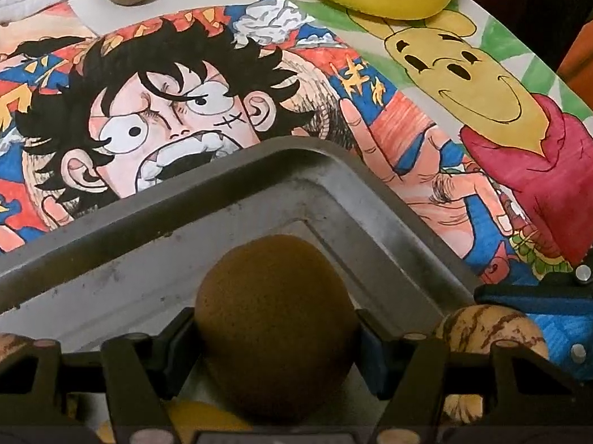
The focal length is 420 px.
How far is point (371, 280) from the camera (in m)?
0.20
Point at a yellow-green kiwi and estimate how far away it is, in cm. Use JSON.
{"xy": [276, 315], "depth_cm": 12.9}
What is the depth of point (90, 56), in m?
0.26
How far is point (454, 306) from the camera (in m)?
0.19
